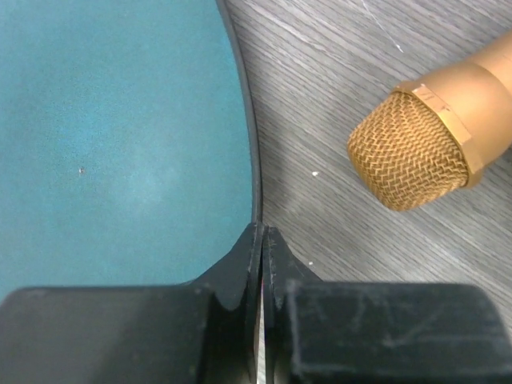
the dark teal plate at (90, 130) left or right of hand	Left
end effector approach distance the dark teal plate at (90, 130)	6.5 centimeters
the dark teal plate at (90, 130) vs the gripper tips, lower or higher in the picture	Higher
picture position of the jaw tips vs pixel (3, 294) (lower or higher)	Higher
